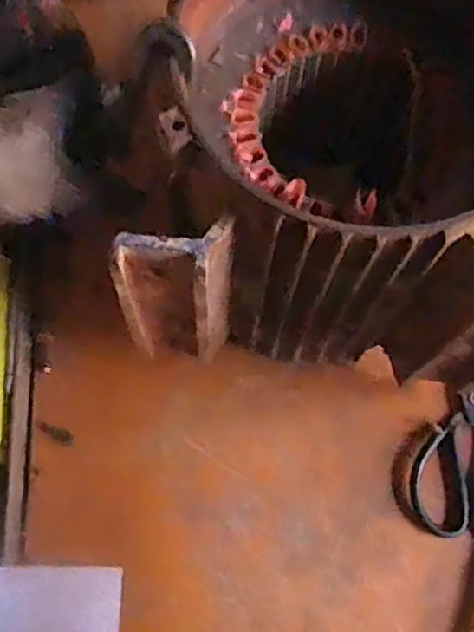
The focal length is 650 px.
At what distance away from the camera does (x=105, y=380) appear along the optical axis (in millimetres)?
555

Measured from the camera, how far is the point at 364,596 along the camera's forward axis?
49.6cm

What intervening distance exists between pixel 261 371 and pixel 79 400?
0.16m

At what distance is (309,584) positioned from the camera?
499 mm

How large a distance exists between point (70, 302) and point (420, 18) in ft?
1.13

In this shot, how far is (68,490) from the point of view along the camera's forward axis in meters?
0.53

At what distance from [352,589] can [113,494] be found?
0.21 meters

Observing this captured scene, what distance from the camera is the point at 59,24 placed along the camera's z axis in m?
0.58

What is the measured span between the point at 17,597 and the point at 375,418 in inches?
12.41

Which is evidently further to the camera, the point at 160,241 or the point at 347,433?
the point at 347,433

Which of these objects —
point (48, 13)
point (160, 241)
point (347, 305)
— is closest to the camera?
point (160, 241)

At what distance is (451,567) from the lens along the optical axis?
0.51 meters

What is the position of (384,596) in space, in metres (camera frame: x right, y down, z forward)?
(0.116, 0.221, 0.496)

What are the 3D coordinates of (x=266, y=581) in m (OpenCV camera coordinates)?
(0.023, 0.211, 0.500)

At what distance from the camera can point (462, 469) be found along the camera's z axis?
536 millimetres

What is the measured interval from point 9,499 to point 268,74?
0.37 meters

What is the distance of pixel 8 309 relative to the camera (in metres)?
0.55

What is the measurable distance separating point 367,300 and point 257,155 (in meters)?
0.12

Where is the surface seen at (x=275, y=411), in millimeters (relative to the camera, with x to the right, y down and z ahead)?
(32, 80, 539)

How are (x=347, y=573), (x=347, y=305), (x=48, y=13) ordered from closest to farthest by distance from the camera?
1. (x=347, y=305)
2. (x=347, y=573)
3. (x=48, y=13)

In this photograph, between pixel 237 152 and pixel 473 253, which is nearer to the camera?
pixel 473 253

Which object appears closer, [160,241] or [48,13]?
[160,241]

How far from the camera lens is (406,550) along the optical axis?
0.50m
